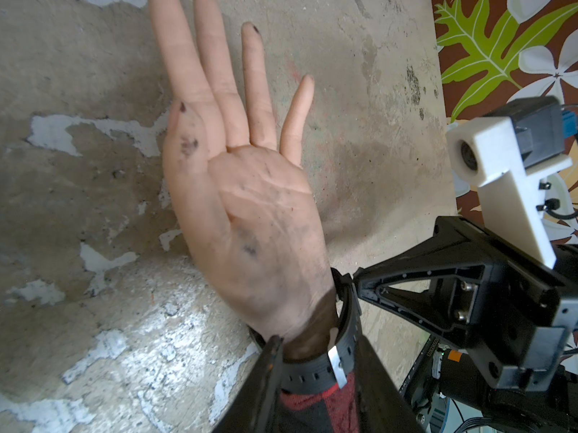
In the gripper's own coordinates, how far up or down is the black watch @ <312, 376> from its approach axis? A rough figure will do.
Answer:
down by 5 centimeters
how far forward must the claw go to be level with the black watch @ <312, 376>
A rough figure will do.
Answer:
2 centimeters
